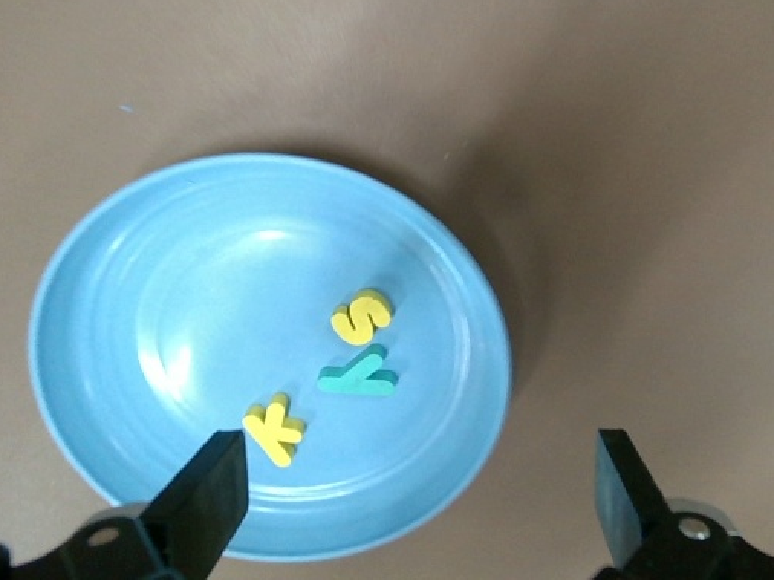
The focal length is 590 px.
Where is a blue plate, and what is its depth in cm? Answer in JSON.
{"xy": [104, 305], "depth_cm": 25.1}
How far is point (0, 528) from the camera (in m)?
0.289
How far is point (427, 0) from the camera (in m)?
0.231
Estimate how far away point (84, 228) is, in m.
0.227
